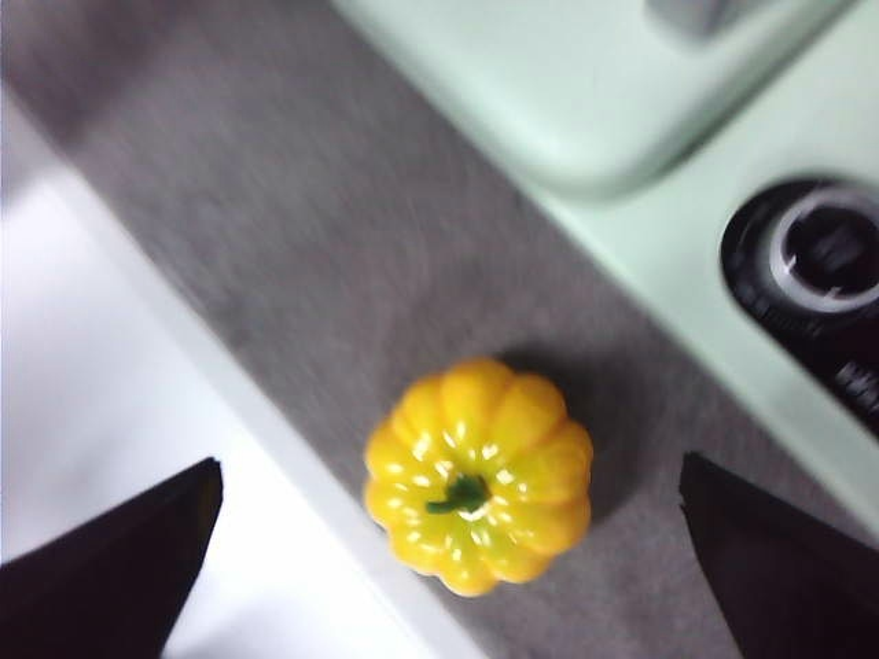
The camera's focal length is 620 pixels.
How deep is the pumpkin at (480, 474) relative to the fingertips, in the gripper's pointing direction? 7.7 cm ahead.
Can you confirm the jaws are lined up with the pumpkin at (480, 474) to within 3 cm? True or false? False
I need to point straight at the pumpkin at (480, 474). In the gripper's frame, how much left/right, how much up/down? Move 0.9 cm right and 5.2 cm down.
